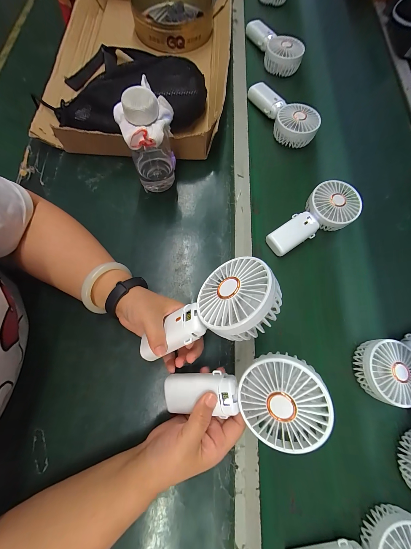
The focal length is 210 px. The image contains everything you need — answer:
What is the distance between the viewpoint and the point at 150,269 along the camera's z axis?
1.171 ft

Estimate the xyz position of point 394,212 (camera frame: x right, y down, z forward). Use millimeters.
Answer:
(391, -129, 436)

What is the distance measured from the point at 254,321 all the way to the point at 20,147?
1.990 m

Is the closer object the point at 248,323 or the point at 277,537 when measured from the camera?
the point at 248,323

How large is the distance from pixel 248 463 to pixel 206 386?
0.470 feet

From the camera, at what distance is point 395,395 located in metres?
0.288

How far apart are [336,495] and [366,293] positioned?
1.021 ft

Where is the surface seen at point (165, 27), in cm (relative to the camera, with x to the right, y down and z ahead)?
(-8.6, -52.9, 45.2)

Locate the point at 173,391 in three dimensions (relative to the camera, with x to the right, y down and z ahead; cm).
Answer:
(-4.0, 14.6, 26.4)

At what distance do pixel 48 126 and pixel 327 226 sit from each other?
0.537 m

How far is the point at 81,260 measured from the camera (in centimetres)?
28.2

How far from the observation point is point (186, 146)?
378 millimetres

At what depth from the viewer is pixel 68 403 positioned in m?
0.292

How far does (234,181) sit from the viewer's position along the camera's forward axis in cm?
41.1

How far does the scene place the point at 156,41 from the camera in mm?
469

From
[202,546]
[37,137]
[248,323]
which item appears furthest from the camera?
[37,137]

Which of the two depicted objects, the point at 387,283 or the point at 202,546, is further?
the point at 387,283

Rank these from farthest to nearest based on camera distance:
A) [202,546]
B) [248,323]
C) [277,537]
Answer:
1. [277,537]
2. [202,546]
3. [248,323]

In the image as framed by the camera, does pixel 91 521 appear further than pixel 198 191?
No

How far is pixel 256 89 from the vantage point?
1.531ft

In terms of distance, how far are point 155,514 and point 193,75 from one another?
2.232 ft

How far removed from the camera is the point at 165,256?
363 mm

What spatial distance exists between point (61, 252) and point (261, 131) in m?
0.495
